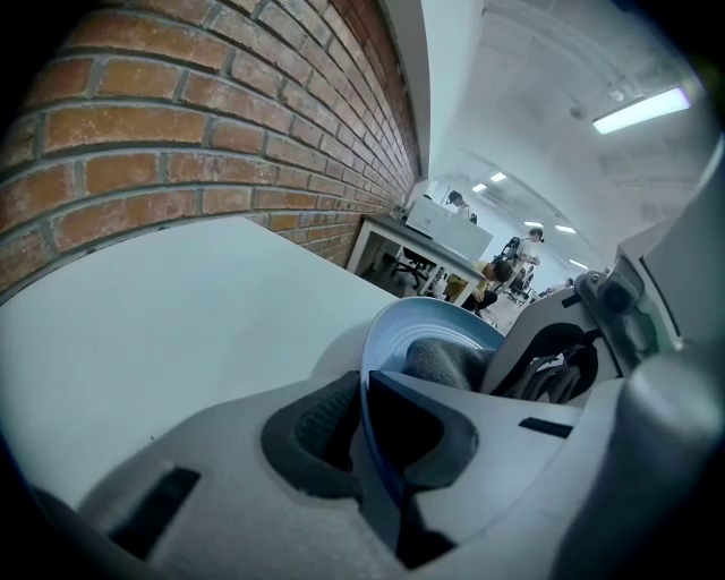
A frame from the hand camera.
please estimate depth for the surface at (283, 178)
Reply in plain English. In camera coordinates, the surface at (283, 178) has a depth of 35.0 centimeters.
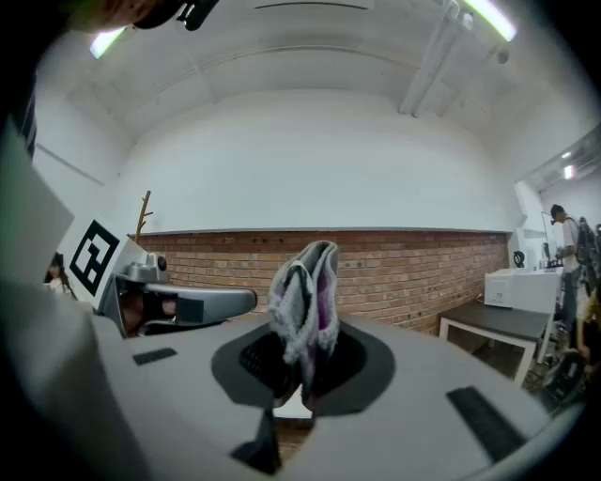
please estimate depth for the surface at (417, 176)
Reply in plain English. In camera coordinates, the surface at (417, 176) has a depth of 88.7 centimeters.
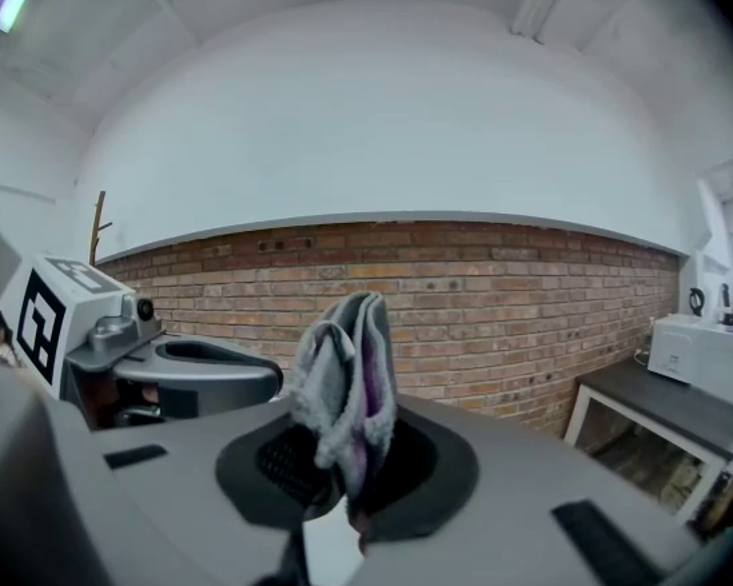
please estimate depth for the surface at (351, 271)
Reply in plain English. In camera coordinates, the surface at (351, 271) has a depth of 72.5 centimeters.
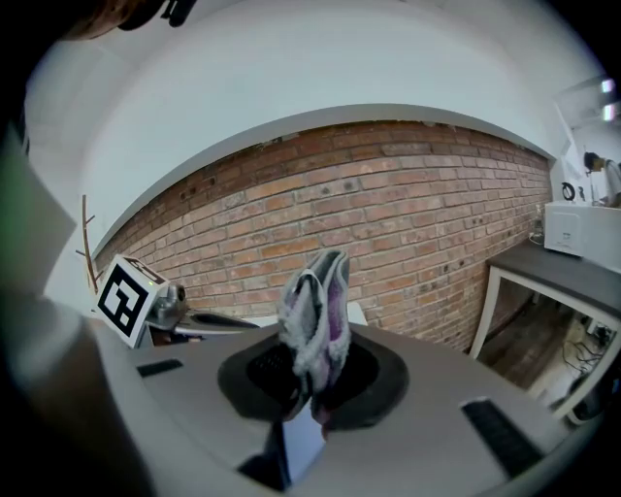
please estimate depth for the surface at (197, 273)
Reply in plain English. In camera coordinates, the surface at (197, 273) has a depth of 59.5 centimeters.
